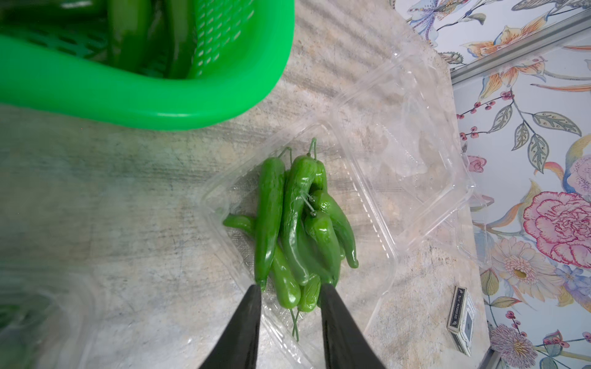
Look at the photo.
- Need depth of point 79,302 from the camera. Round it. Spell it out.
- five inches
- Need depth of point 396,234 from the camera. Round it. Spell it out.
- thirteen inches
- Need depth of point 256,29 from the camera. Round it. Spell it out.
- four inches
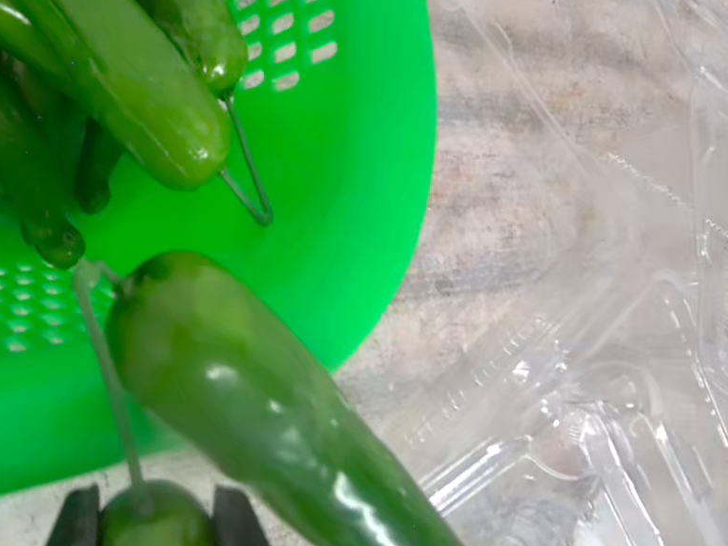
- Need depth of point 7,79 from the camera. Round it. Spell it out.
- five inches
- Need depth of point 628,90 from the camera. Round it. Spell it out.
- sixteen inches
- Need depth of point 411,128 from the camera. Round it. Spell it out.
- six inches
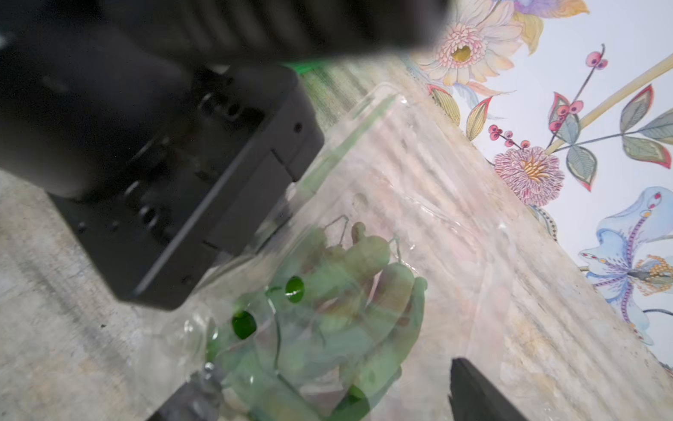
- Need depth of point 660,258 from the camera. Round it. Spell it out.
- fourteen inches
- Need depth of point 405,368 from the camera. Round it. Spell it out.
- nine inches
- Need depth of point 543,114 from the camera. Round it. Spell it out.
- fourteen inches
